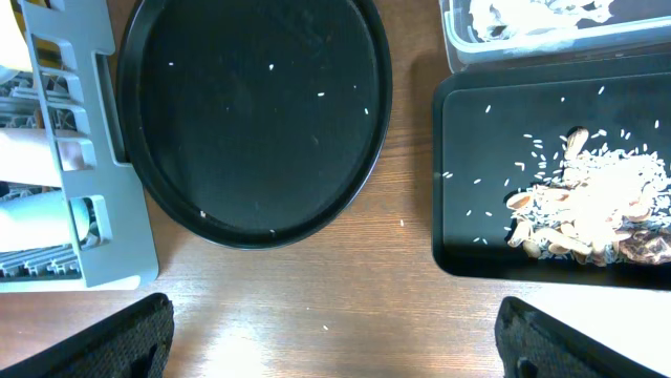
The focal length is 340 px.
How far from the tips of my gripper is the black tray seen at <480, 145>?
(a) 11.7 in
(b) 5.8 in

a

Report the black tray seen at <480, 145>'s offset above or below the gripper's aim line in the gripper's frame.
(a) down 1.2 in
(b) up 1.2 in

a

